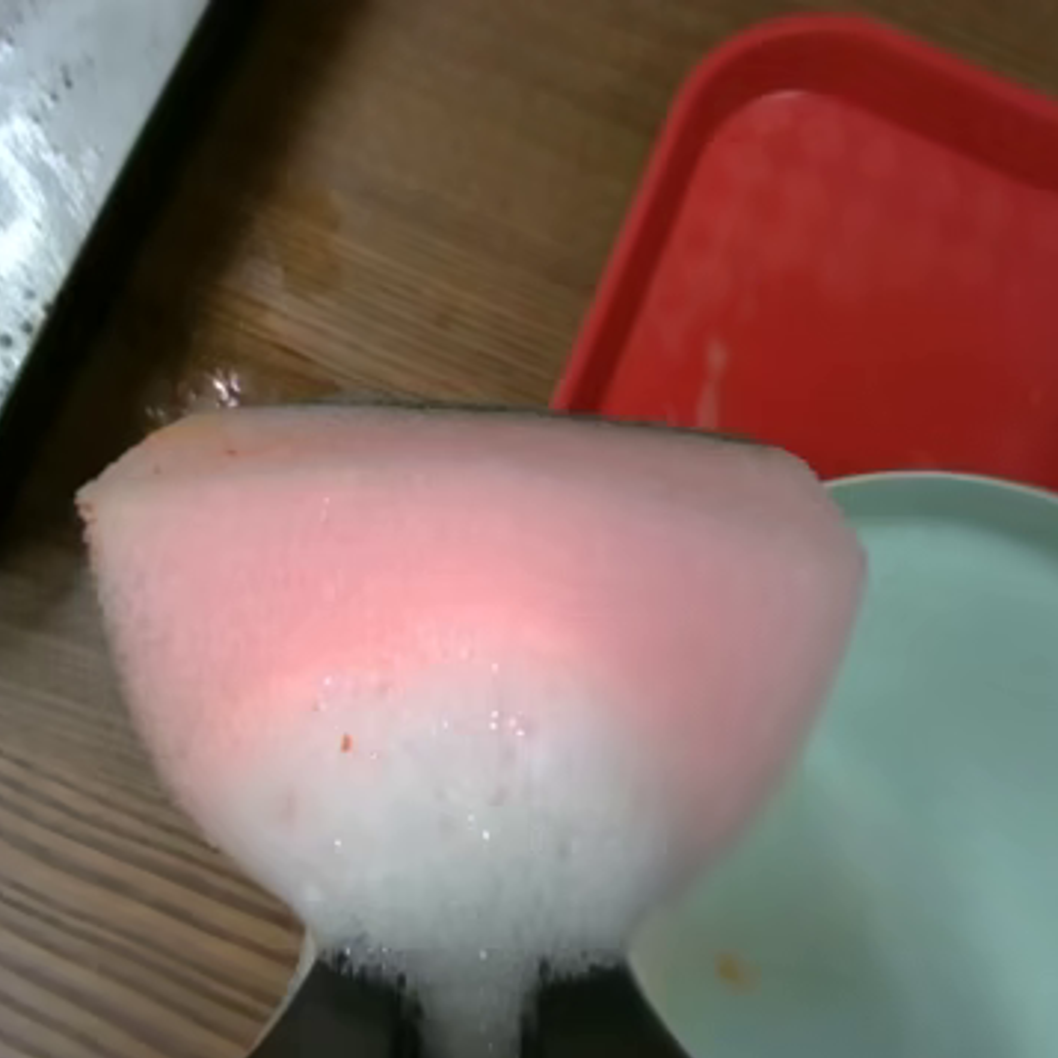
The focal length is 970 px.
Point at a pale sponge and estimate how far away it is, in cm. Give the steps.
Location: (481, 620)
Edges: (227, 848), (637, 428)
Size in the image = √((637 - 227)² + (848 - 428)²) = 587 px
Physical size ≈ 5.0 cm
Distance from the camera = focal length × physical size / size in the image = 970 × 5.0 / 587 = 8.3 cm
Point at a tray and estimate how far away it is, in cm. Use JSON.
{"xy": [935, 283], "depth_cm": 27.1}
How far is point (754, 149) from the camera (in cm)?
27.1
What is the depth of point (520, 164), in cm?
26.7
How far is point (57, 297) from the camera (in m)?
0.208
